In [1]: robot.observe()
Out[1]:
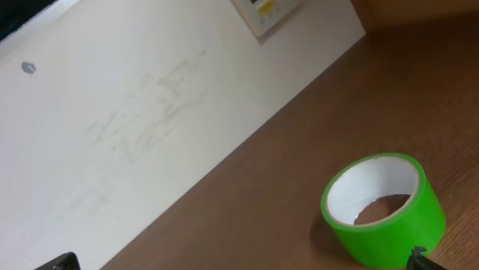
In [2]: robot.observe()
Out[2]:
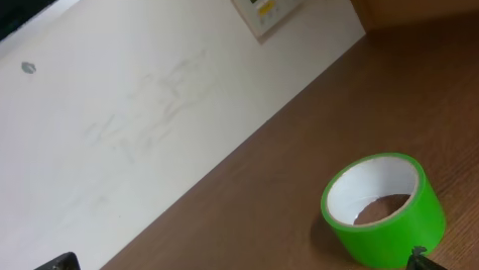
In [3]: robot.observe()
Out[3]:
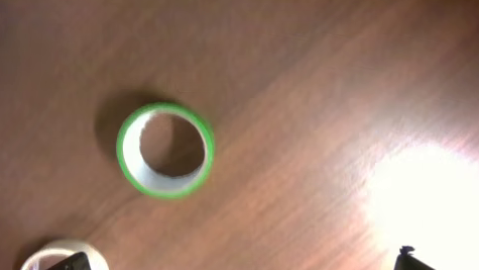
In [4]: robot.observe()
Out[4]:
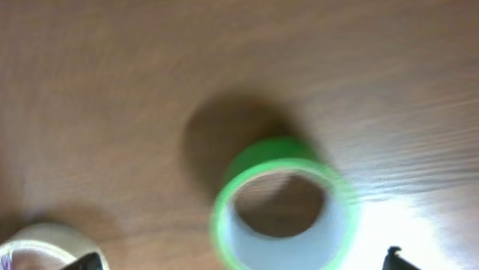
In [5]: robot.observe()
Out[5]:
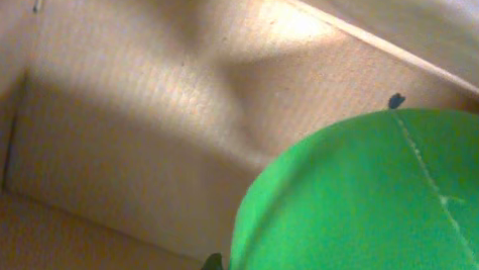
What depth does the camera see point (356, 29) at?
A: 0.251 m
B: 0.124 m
B
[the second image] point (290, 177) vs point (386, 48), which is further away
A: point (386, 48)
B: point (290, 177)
A
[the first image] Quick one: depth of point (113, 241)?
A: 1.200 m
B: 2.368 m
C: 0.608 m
C
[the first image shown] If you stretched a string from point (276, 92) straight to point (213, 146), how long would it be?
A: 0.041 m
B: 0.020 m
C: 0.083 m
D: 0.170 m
D
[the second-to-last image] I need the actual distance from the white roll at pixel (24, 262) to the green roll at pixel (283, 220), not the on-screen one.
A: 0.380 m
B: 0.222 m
B
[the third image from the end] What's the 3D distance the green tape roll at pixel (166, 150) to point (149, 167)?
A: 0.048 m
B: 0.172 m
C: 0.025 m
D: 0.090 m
C
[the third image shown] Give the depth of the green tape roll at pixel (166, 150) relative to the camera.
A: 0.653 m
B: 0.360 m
B
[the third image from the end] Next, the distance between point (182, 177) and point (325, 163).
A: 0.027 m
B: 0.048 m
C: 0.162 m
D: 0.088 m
C
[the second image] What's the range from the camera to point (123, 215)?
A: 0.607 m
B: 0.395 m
A
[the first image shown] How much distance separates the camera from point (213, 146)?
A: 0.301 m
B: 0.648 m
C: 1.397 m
B
